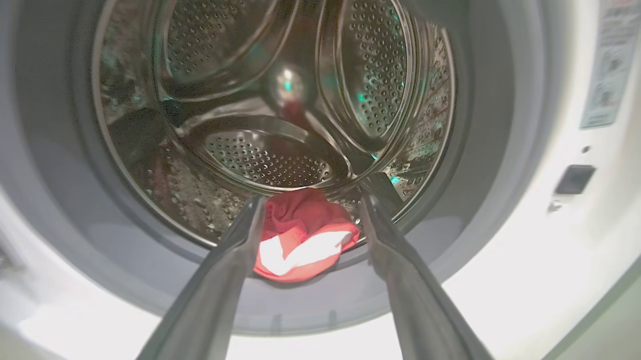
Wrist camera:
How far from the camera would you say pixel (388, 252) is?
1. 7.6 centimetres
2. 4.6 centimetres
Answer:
1.
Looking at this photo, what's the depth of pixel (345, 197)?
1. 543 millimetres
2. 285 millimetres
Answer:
1.
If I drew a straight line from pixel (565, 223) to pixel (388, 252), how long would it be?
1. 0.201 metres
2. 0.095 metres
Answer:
1.
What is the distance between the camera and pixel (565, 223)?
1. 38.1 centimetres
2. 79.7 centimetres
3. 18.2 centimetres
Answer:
3.
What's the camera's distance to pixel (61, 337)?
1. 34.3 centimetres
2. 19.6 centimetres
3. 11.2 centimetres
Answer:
2.
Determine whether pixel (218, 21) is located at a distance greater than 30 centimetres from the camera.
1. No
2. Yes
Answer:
2.
